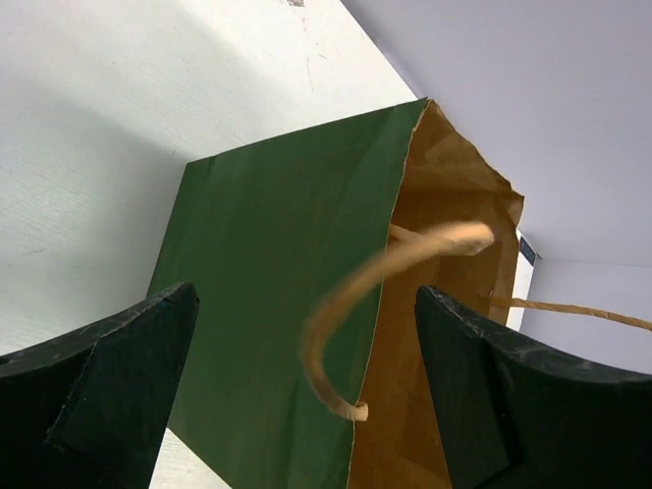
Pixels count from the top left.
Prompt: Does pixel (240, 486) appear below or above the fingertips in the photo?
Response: Below.

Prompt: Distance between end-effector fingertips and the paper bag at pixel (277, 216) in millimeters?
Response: 91 millimetres.

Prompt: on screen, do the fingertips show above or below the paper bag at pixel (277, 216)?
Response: Below.

